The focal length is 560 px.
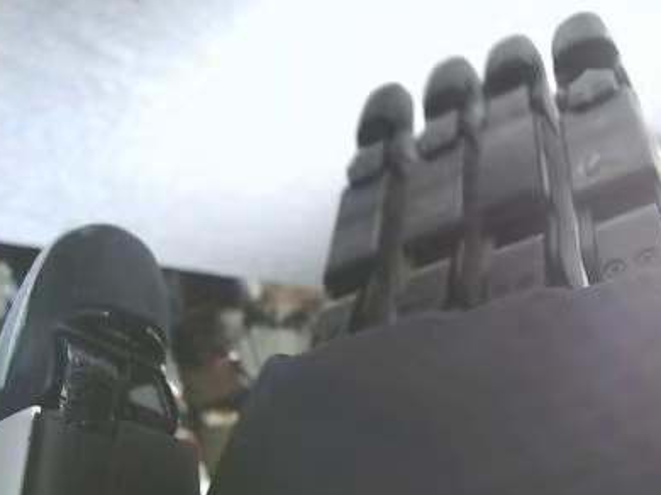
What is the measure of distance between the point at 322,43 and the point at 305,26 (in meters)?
0.017

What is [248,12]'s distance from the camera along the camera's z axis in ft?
0.759

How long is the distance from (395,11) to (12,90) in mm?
165

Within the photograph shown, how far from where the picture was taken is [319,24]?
9.87 inches

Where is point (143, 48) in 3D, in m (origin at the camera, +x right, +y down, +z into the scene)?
(-0.075, -0.081, 0.233)

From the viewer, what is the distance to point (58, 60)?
227 mm

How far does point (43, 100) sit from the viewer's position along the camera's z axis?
24.7 cm

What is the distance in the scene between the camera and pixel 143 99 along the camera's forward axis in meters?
0.265

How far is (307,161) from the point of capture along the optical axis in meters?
0.385

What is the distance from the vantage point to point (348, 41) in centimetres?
26.8

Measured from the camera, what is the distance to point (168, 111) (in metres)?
0.281

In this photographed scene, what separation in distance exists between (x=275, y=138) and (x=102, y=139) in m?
0.093

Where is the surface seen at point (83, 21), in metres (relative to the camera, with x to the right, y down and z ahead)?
(-0.089, -0.082, 0.211)

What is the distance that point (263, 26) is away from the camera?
0.791 feet

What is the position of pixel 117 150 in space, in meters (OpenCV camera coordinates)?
(-0.109, -0.051, 0.300)

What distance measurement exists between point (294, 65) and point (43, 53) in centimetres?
10.6
